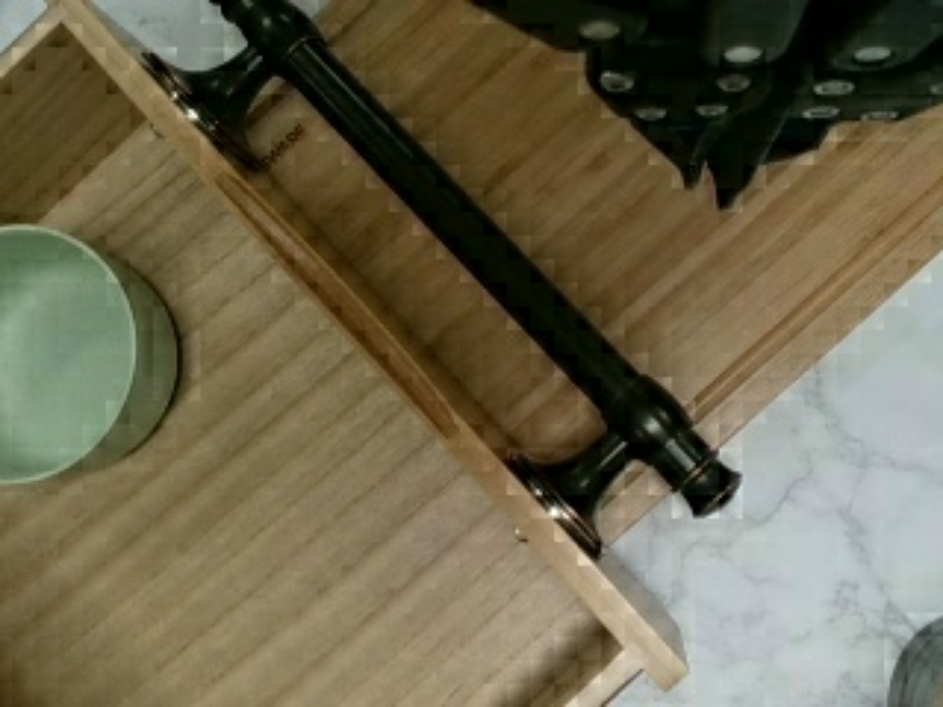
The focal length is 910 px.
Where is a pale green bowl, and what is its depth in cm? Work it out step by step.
Pixel: (22, 352)
Edge pixels: (36, 225), (36, 481)
Apparent size = 481 - 225 = 256 px
Real size: about 11.4 cm
Depth = focal length * real size / apparent size = 910 * 11.4 / 256 = 40.5 cm
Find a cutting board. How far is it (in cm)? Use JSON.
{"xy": [808, 251], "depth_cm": 43.5}
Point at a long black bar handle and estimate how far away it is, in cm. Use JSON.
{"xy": [484, 257], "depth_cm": 37.5}
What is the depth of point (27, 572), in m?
0.44
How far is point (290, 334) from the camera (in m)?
0.43
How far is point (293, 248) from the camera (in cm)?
36.5
